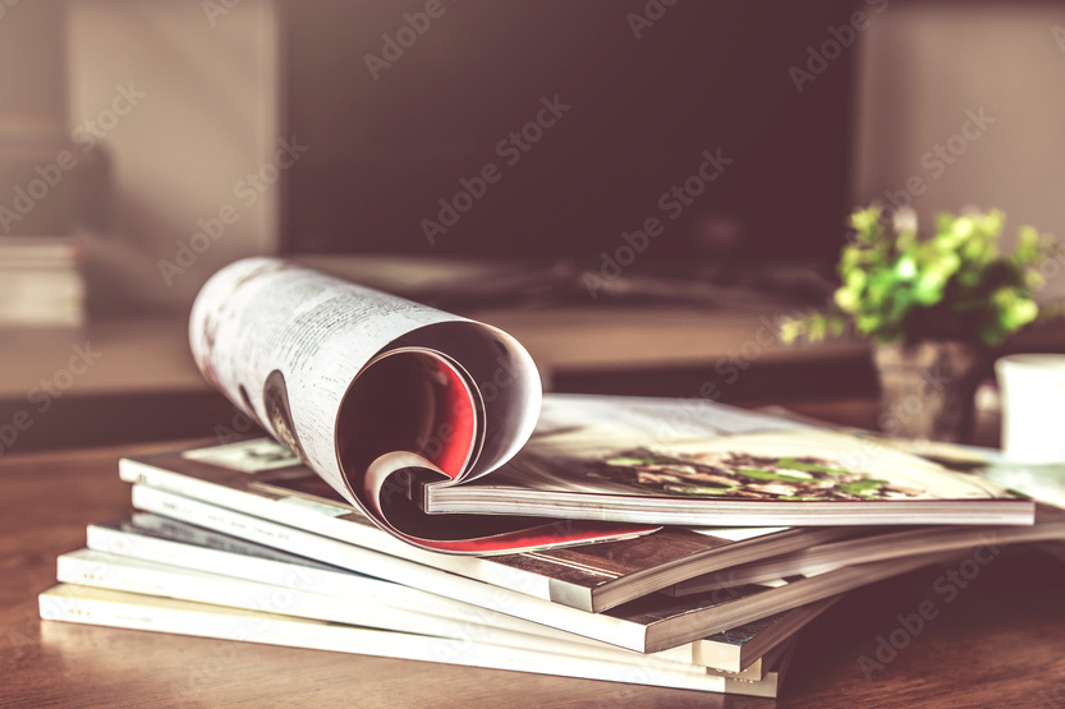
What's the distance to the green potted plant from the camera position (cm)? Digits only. 91.2
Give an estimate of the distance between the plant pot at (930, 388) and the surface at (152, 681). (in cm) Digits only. 52.7
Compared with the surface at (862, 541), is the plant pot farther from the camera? yes
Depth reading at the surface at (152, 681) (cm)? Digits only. 56.9
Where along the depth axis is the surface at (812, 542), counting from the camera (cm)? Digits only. 58.2
